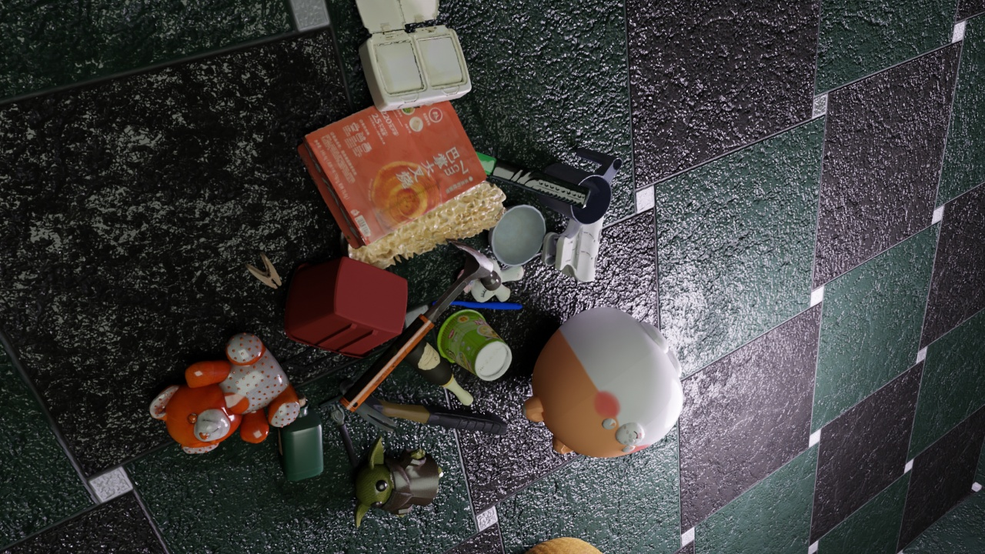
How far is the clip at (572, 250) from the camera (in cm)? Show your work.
Opposite edges: (576, 221), (577, 280)
Physical size ≈ 10.3 cm
Size in pixels = √((577 − 576)² + (280 − 221)²) = 59 px
Focal length ≈ 710 px
Distance = focal length × physical size / size in pixels = 710 × 10.3 / 59 = 123.9 cm
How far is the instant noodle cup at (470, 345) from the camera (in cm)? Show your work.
Opposite edges: (447, 318), (499, 378)
Physical size ≈ 13.2 cm
Size in pixels = √((499 − 447)² + (378 − 318)²) = 79 px
Distance = focal length × physical size / size in pixels = 710 × 13.2 / 79 = 118.6 cm
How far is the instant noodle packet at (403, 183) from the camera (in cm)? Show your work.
Opposite edges: (322, 197), (461, 123)
Physical size ≈ 21.6 cm
Size in pixels = √((461 − 322)² + (197 − 123)²) = 157 px
Distance = focal length × physical size / size in pixels = 710 × 21.6 / 157 = 97.7 cm
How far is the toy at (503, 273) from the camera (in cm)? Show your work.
Opposite edges: (517, 266), (481, 302)
Physical size ≈ 8.6 cm
Size in pixels = √((517 − 481)² + (302 − 266)²) = 51 px
Distance = focal length × physical size / size in pixels = 710 × 8.6 / 51 = 119.7 cm
